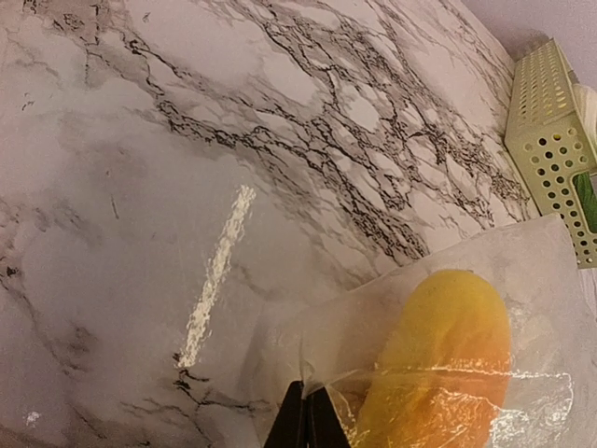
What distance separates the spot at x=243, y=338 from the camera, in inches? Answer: Approximately 4.3 inches.
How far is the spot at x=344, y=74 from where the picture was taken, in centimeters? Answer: 16.1 centimeters or so.
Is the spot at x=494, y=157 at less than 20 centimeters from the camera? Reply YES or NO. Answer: NO
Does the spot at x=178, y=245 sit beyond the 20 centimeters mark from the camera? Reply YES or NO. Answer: NO
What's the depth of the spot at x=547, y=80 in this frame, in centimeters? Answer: Around 24.6 centimeters.
